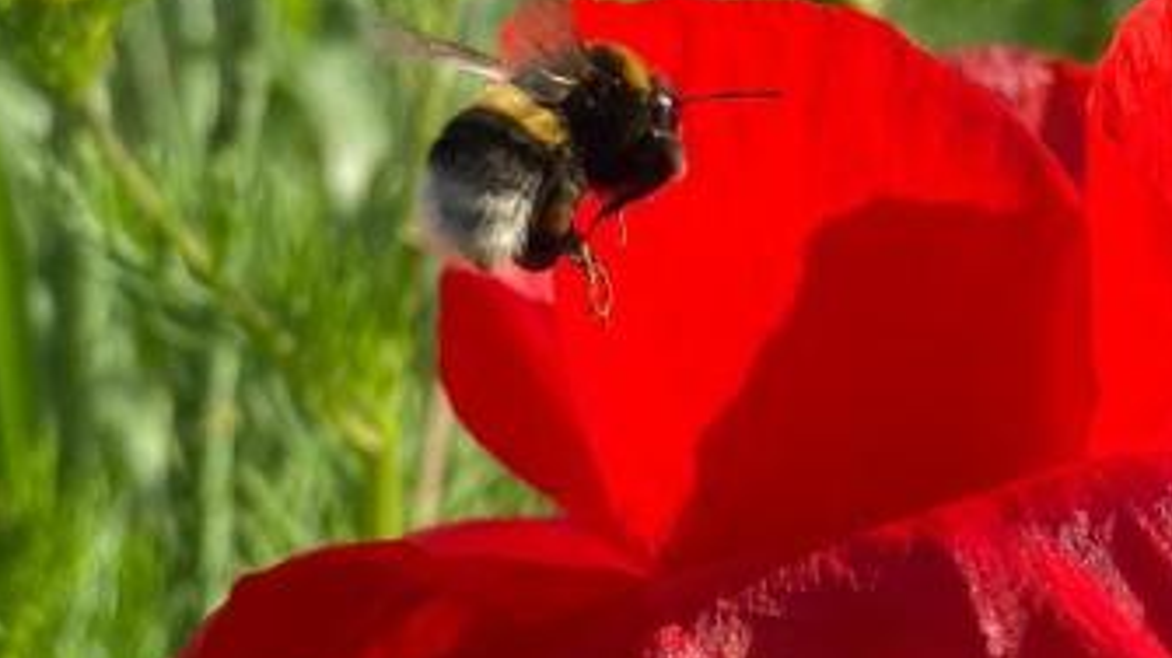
- Range to the red petal near (788, 302)? A rough figure will do. Reply in plain English.
- The camera is separated from the red petal near (788, 302) by 30cm.
- Depth to the spot at (974, 397), please. A rough figure will do. Reply in plain English.
- In camera coordinates, the spot at (974, 397) has a depth of 30cm.
- From where this photo was taken, how far away is the spot at (1138, 313)? A rough figure will do. Reply in plain English.
- The distance between the lens and the spot at (1138, 313) is 30cm.
